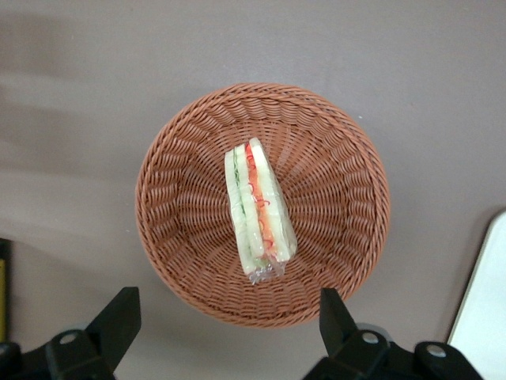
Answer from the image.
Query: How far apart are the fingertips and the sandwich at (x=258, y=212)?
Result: ~144 millimetres
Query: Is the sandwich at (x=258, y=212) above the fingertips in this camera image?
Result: yes
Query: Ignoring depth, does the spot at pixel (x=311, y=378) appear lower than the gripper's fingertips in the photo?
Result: yes
